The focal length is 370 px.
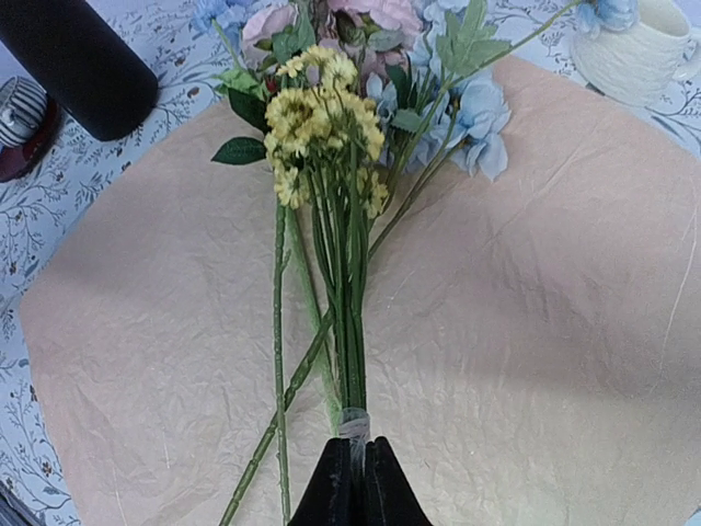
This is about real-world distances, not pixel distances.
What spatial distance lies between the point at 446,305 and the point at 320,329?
8.0 cm

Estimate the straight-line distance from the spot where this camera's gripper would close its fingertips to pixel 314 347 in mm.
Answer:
132

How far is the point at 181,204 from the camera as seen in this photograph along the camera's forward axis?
0.938 feet

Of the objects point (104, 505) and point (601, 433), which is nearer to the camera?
point (601, 433)

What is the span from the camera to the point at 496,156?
22.8cm

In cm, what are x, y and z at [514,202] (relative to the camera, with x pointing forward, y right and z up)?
(23.5, 11.0, 4.0)

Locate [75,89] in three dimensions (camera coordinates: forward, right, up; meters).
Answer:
(0.258, -0.260, 0.161)

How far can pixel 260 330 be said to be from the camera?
243 millimetres

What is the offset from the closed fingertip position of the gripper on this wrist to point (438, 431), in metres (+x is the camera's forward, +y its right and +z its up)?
(0.111, 0.051, -0.050)

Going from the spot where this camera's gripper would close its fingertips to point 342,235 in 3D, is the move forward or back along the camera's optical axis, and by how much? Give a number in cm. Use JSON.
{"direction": "forward", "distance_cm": 10.5}

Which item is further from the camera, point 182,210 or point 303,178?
point 182,210

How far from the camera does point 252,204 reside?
0.275m

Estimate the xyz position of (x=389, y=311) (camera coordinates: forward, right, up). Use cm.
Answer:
(23.0, 2.3, -3.2)

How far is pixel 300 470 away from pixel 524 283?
0.185 meters

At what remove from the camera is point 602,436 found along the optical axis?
0.598 feet

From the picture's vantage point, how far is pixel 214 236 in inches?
10.73

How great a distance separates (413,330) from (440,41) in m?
0.194

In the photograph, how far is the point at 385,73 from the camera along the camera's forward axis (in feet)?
0.846

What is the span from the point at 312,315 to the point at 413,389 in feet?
0.259

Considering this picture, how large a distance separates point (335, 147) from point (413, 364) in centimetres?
13.5

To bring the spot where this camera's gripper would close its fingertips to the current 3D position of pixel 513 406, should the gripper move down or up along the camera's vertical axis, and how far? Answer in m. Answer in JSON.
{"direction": "down", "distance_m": 0.036}

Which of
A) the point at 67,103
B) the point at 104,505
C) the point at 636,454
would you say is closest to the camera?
the point at 636,454

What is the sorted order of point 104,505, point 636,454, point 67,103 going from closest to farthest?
point 636,454 → point 104,505 → point 67,103

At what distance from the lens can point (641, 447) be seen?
0.173 meters

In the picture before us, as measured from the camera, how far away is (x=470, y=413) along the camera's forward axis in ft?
0.670

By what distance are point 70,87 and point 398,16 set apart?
0.991 ft

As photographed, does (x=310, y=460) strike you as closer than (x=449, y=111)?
Yes
